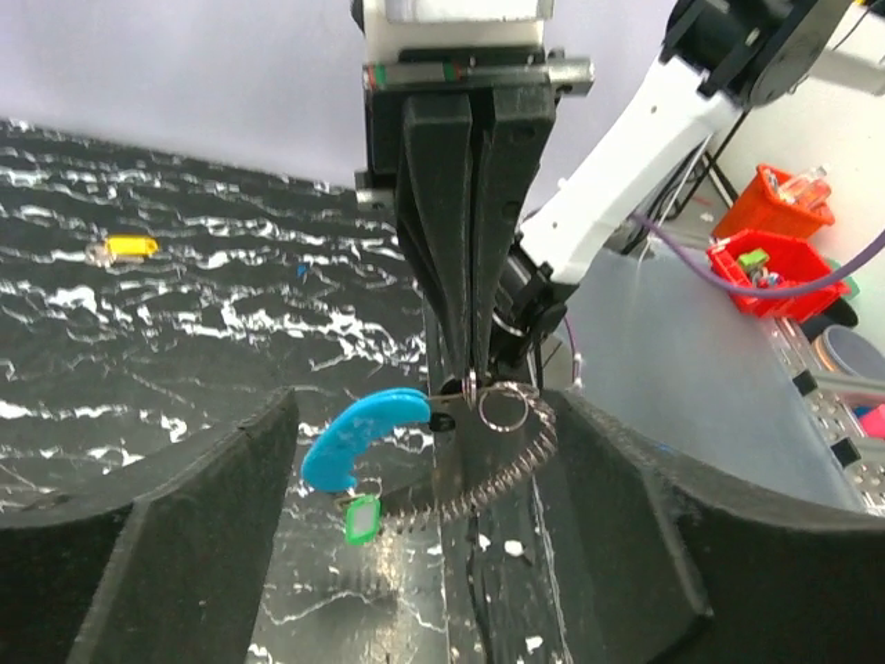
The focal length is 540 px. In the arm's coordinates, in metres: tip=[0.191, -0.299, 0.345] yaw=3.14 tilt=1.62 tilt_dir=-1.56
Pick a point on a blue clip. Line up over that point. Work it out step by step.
Blue clip: pixel (369, 418)
Where the gripper would land: below the image
Offset right in the image ≈ -0.002 m
Offset up in the image ≈ 0.057 m
Image right, in the arm's axes = (cos(yaw), sin(yaw)) = (cos(3.14), sin(3.14)) = (-1.000, 0.002)
Image up, in the arm's axes = (-sin(yaw), cos(yaw)) = (-0.002, -1.000)
Move = offset right × image right + offset up × image up = -0.002 × (-1.000, 0.002) + 0.057 × (-0.002, -1.000) = (0.002, -0.057) m
Target = tip + move = (0.191, -0.299) + (0.002, -0.057) = (0.193, -0.356) m
Distance to move = √(0.002² + (-0.057)²) = 0.057 m
Lined up before the move (within 0.02 m)? 0.057 ≥ 0.02, so no
